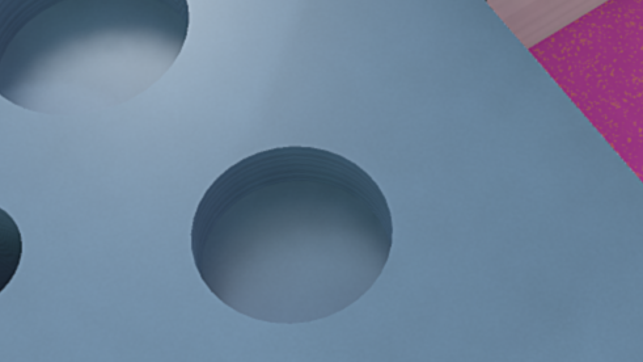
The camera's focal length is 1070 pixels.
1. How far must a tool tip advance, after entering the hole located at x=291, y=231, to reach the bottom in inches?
About 0.6 inches.
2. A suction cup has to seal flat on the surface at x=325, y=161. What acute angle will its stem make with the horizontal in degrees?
About 0 deg.
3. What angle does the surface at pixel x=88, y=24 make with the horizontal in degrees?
About 0 deg.
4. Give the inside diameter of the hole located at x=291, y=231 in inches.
About 1.7 inches.
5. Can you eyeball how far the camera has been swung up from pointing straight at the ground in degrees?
About 32 deg.
